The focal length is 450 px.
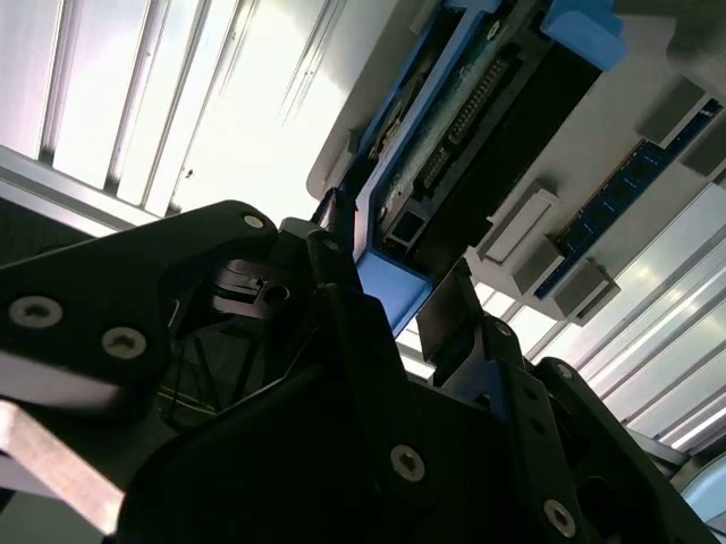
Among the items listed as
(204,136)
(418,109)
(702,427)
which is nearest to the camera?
(418,109)

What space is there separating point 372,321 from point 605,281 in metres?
0.234

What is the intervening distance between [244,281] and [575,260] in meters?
0.221

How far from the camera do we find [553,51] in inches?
3.76

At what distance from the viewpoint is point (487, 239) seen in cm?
28.4

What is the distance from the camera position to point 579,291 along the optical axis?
0.287 metres

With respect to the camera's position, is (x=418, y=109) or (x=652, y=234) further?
(x=652, y=234)

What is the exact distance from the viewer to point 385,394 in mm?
73

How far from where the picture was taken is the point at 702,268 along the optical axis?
0.301 metres

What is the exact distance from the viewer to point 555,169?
0.851ft

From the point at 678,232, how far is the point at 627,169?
74 mm

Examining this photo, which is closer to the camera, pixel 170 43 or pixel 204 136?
pixel 170 43

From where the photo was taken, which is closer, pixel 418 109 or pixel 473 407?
pixel 473 407

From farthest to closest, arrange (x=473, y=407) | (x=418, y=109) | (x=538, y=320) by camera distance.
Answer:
1. (x=538, y=320)
2. (x=418, y=109)
3. (x=473, y=407)

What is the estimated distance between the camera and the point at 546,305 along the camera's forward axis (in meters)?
0.311

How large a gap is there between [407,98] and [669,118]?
6.03 inches

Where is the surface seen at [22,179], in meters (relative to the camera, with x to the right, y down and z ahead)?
(-0.211, -0.056, 0.277)

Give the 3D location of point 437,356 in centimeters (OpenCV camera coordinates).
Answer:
(2.2, 2.5, 12.8)

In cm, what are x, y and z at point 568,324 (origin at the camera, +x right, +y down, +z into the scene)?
(15.3, 4.0, 32.9)

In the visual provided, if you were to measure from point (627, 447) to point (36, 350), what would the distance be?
109mm

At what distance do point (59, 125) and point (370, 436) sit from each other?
0.287 meters

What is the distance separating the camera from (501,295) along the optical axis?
12.44 inches

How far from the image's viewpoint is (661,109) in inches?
9.42
